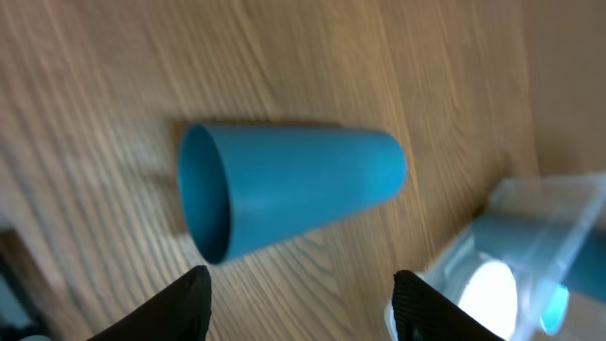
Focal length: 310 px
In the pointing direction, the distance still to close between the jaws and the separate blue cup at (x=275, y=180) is 3.7 in.
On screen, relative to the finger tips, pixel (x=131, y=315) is lower.
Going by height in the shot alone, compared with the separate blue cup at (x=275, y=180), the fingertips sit lower.
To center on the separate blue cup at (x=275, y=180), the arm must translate left.
